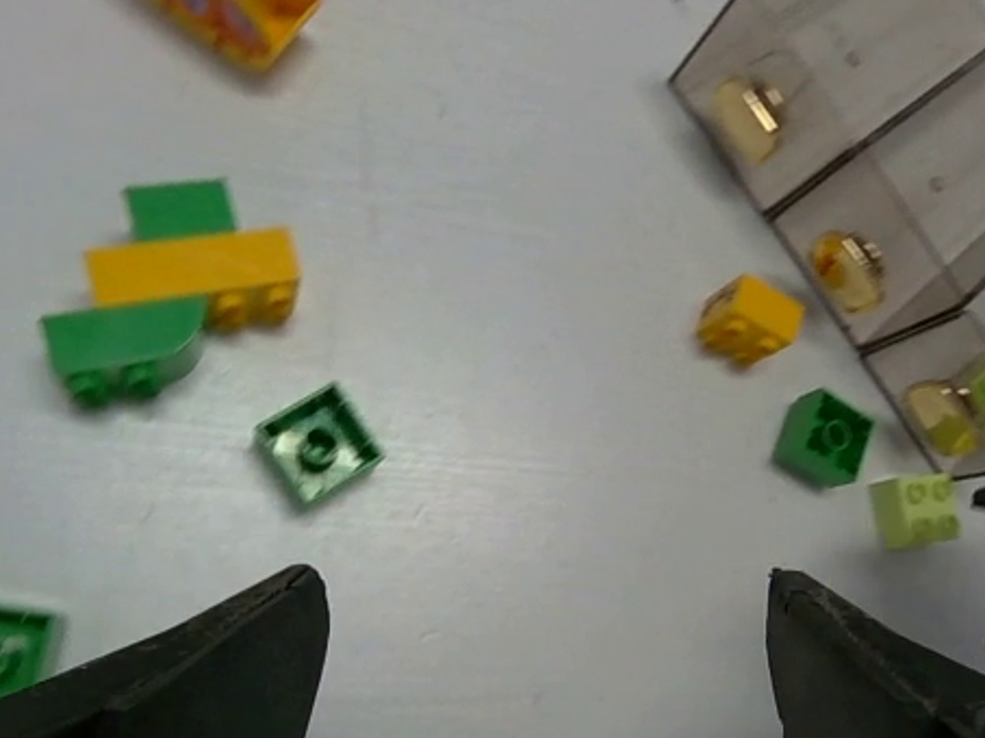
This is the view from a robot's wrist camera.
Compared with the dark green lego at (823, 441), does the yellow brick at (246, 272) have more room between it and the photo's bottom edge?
yes
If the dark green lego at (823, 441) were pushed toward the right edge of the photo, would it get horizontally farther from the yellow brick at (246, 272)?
yes
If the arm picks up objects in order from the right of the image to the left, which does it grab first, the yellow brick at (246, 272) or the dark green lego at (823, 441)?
the dark green lego
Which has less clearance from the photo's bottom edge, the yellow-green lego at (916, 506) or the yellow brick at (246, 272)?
the yellow-green lego
